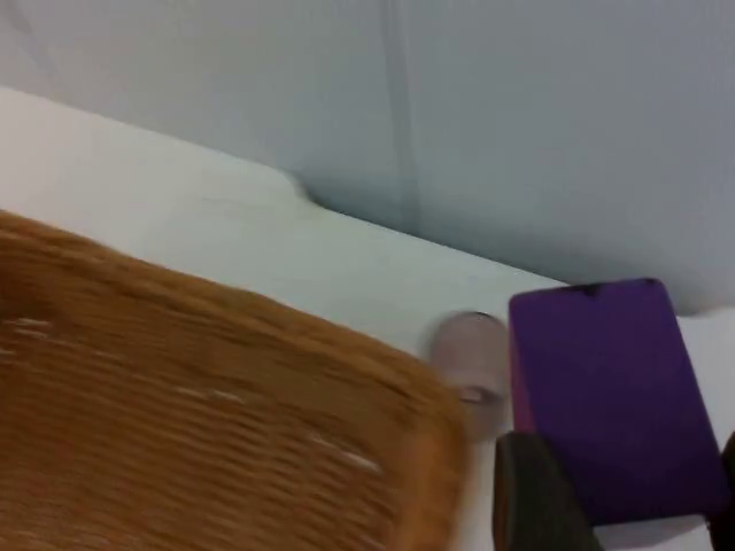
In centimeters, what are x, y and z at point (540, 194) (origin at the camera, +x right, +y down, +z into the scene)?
(14.8, -8.6, 59.8)

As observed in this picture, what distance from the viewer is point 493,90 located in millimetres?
525

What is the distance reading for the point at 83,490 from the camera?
523mm

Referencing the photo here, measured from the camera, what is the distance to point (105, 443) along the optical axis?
0.54 metres

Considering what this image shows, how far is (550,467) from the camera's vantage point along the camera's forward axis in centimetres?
10.1

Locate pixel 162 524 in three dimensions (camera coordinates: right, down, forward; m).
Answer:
(-0.145, 0.163, 0.503)

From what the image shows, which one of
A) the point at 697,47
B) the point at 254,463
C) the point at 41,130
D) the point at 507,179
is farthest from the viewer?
the point at 41,130

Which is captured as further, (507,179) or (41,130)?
(41,130)

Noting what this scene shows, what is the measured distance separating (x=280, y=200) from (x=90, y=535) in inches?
13.75

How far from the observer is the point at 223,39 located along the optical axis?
61.1 cm

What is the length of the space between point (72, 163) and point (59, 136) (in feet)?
0.17

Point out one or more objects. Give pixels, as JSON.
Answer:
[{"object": "purple block", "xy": [604, 395]}, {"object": "basket", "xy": [207, 424]}]

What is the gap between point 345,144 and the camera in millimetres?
660

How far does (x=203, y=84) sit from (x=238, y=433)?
0.34 metres

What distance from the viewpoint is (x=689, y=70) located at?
1.439 ft

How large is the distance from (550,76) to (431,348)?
0.745 feet

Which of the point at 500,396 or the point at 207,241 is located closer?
the point at 500,396

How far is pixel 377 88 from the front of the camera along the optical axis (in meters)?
0.58
